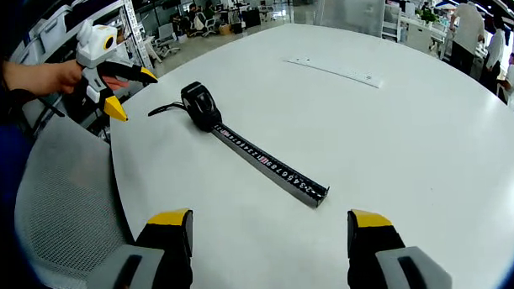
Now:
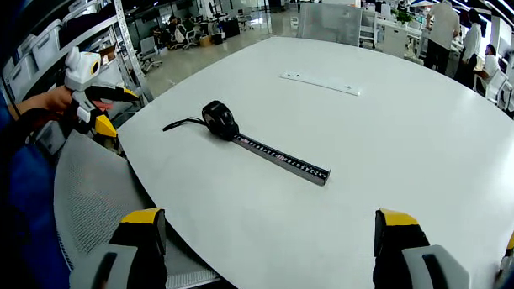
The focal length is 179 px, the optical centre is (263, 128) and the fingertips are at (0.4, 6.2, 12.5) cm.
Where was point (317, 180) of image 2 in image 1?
[308, 201]
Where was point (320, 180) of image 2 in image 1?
[312, 200]
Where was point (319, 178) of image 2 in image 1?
[311, 198]
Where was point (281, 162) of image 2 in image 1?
[263, 167]
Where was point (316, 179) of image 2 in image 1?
[308, 199]
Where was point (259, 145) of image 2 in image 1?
[240, 141]
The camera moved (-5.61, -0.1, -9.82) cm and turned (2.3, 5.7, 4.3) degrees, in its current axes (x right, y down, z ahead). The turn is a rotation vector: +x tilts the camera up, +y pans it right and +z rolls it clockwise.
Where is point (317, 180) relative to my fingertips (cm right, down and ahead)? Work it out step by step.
Match in image 1: (308, 201)
Lens distortion: small
Corrected for the turn = (308, 201) rotated by (-2.3, -5.7, -4.3) degrees = (296, 205)
Parallax in y = 205 − 180 = 25 px
Pixels from centre = 205 − 128 = 77 px
Depth = (focal length × move down − pixels from centre × move ahead) / parallax = (179 × (-0.1) − 77 × (-9.82)) / 25 = (-17.9 − (-756.14)) / 25 = 738.24 / 25 = 29.5 cm
Right of the camera ≈ 9.5 cm
Down from the camera ≈ 9.2 cm
Offset = (right, down, depth) − fingertips = (9.5, 9.2, 29.5) − (0.4, 6.2, 12.5) = (9.1, 3.0, 17.0) cm
Would closing now pinch that exact spot? no
